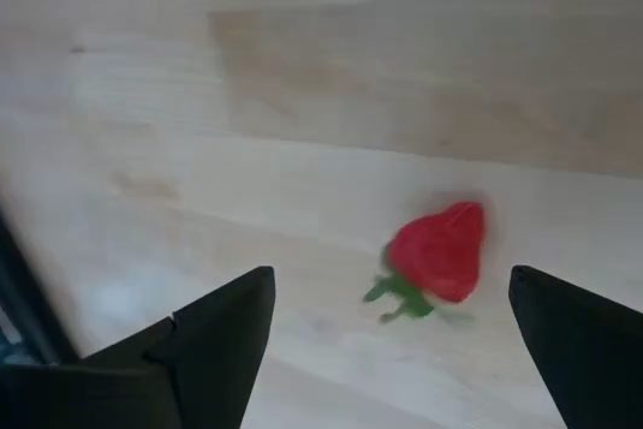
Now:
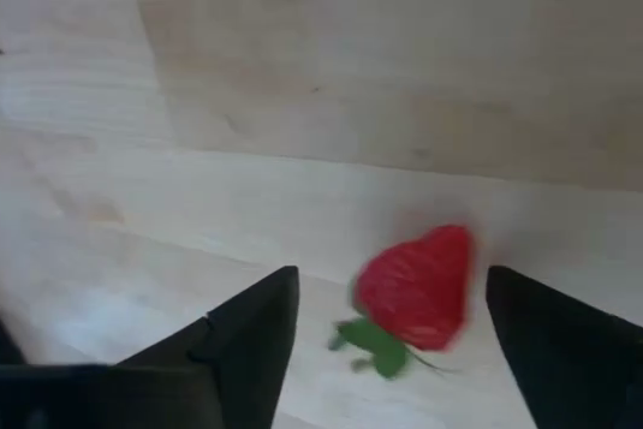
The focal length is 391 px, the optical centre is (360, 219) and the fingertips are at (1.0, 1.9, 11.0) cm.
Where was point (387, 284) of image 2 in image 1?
[414, 247]
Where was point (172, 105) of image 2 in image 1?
[230, 98]
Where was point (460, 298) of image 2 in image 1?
[476, 259]
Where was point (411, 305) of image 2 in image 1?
[435, 263]
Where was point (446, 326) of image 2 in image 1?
[464, 279]
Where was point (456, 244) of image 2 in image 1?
[472, 217]
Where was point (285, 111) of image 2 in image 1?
[329, 105]
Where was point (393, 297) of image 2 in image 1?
[419, 257]
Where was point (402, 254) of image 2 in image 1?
[425, 225]
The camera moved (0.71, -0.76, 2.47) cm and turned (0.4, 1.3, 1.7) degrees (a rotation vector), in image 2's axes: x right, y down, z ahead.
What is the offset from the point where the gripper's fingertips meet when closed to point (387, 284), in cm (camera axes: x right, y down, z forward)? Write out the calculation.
Same point in image 1: (414, 247)
Lens distortion: small
Without the rotation = (414, 247) rotated by (-0.4, -1.3, -1.7) degrees = (406, 248)
Shift in y = 248 − 284 = -36 px
Pixels from centre = 248 − 219 = 29 px
Depth = (focal length × move down − pixels from centre × move ahead) / shift = (391 × (-0.76) − 29 × 2.47) / (-36) = (-297.16 − 71.63) / (-36) = -368.79 / (-36) = 10.2 cm
Right of the camera = (x − centre x) × depth / focal length = (387 − 360) × 10.2 / 391 = 0.7 cm
Down from the camera = (y − centre y) × depth / focal length = (284 − 219) × 10.2 / 391 = 1.7 cm
From the fingertips = (right, down, depth) − fingertips = (0.7, 1.7, 10.2) − (1.0, 1.9, 11.0) = (-0.3, -0.2, -0.8) cm
Is that point where the fingertips would close? yes
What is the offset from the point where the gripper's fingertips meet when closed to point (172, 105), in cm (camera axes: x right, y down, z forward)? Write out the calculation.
Same point in image 1: (230, 98)
Lens distortion: small
Without the rotation = (230, 98) rotated by (-0.4, -1.3, -1.7) degrees = (217, 104)
Shift in x = 217 − 172 = 45 px
Pixels from centre = 217 − 360 = -143 px
Depth = (focal length × move right − pixels from centre × move ahead) / shift = (391 × 0.71 − (-143) × 2.47) / 45 = (277.61 − (-353.21)) / 45 = 630.82 / 45 = 14.0 cm
Right of the camera = (x − centre x) × depth / focal length = (172 − 360) × 14.0 / 391 = -6.7 cm
Down from the camera = (y − centre y) × depth / focal length = (105 − 219) × 14.0 / 391 = -4.1 cm
From the fingertips = (right, down, depth) − fingertips = (-6.7, -4.1, 14.0) − (1.0, 1.9, 11.0) = (-7.7, -6.0, 3.0) cm
Is that point where the fingertips would close? no
